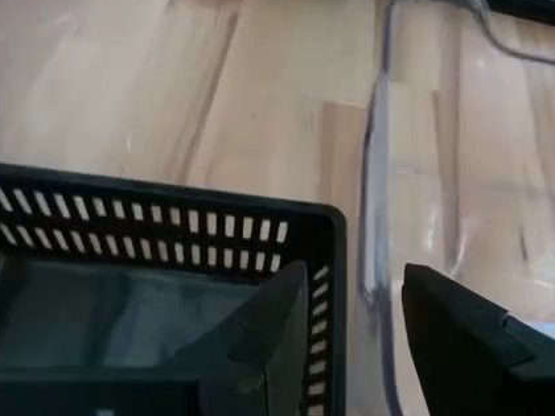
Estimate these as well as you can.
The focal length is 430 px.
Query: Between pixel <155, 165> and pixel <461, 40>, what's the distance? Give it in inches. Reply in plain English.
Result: Pixel <155, 165> and pixel <461, 40> are 9.6 inches apart.
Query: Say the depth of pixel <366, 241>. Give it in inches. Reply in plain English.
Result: Pixel <366, 241> sits 8.8 inches from the camera.
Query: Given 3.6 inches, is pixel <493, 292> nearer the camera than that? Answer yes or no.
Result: no
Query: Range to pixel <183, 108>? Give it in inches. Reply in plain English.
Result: Looking through the camera, pixel <183, 108> is about 10.0 inches away.
